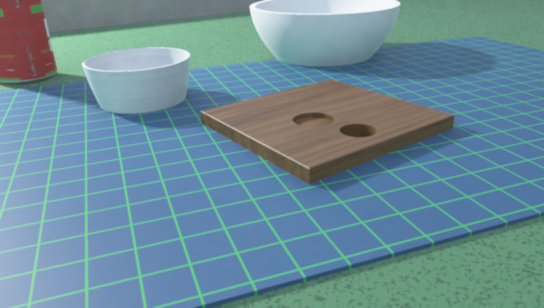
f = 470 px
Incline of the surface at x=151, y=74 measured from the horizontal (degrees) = 84
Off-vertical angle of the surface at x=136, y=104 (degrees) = 14
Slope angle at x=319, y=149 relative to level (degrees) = 0
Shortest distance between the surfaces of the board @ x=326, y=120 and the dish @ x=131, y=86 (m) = 0.042
